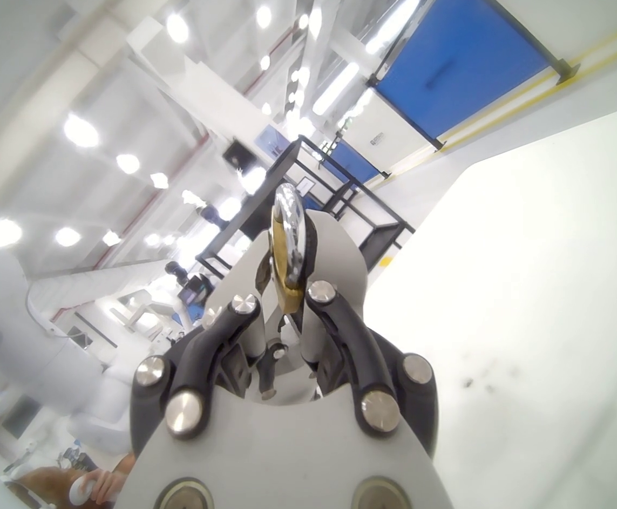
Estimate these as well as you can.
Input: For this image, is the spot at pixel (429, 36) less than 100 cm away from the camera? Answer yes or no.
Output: no
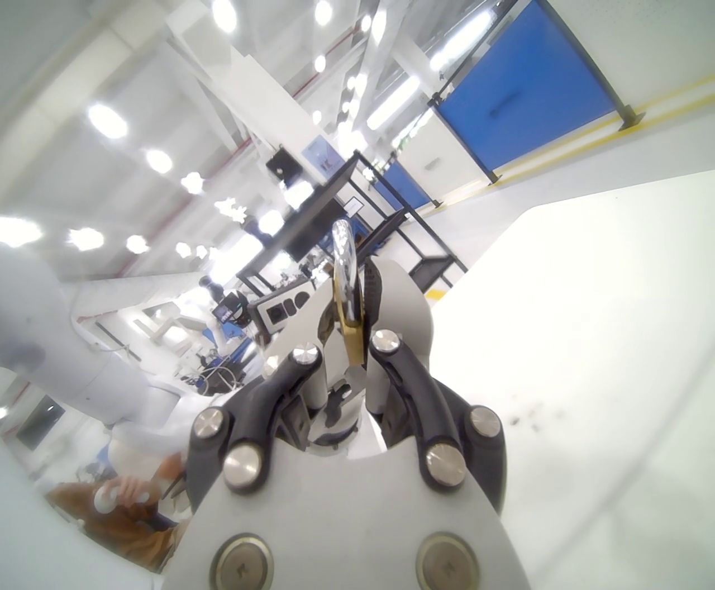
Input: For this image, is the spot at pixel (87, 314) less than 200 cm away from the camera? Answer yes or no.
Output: no
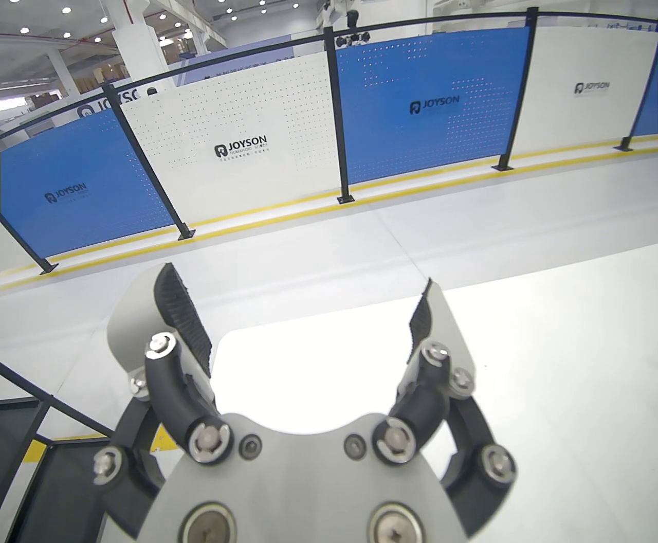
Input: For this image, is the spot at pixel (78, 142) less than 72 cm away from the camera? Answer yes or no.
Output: no
